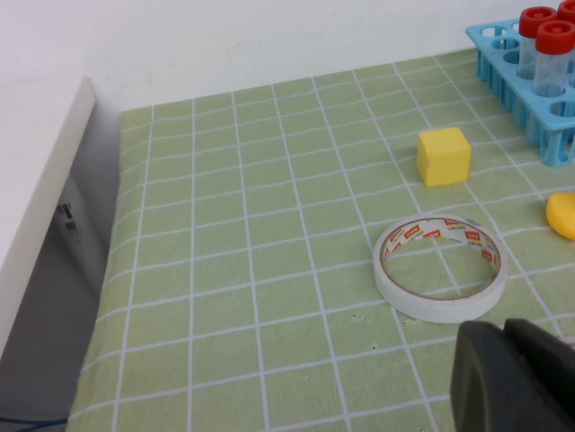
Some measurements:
Operator: Determine the 3D coordinates of the test tube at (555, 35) in the camera frame, defined as x forward, y left, z up, and express them in cm.
Robot: (44.3, -21.3, 15.0)
Operator: Estimate where the yellow duck is relative to the camera in 3D, returning x, y, z in cm with axes x forward, y left, z up.
Robot: (42.5, -20.9, 1.5)
Operator: Taking the camera as the origin, where is the tape roll? Express it as x, y, z in cm along x forward, y left, z up.
Robot: (43.9, -11.0, -0.3)
